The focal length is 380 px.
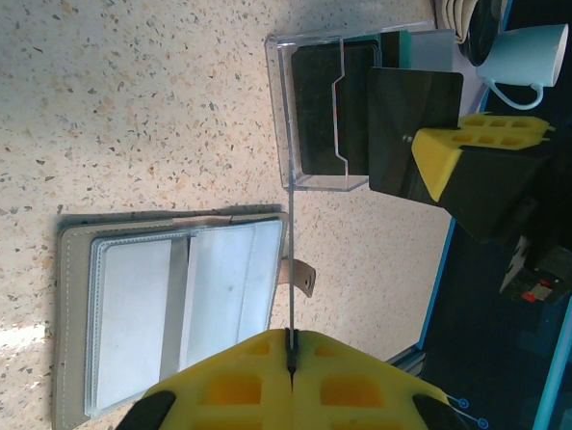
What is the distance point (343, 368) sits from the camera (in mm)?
70

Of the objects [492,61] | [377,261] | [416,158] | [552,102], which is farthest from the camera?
[552,102]

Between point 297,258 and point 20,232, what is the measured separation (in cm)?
20.6

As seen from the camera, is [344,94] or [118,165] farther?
[344,94]

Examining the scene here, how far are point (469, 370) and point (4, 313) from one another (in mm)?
758

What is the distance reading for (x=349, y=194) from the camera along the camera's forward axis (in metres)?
0.363

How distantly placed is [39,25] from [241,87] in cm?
10.9

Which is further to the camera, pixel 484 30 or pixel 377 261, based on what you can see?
pixel 484 30

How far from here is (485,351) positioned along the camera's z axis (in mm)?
687

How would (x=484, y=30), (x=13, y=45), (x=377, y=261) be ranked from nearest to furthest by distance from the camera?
(x=13, y=45), (x=377, y=261), (x=484, y=30)

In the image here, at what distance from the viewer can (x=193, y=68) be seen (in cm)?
20.1

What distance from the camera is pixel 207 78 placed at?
0.210m

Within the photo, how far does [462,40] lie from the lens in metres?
0.431

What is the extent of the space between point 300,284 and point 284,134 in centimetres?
11.9

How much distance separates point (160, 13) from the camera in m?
0.180

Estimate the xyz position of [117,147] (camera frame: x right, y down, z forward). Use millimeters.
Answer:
(-81, -32, 179)

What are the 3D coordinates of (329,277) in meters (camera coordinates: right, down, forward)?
(0.043, 0.061, 0.371)

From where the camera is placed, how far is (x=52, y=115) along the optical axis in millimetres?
155

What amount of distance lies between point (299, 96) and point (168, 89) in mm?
95

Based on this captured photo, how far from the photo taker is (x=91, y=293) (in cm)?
17.7

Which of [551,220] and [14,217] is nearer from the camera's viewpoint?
[14,217]

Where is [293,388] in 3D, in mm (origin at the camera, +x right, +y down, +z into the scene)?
(1, 30, 64)
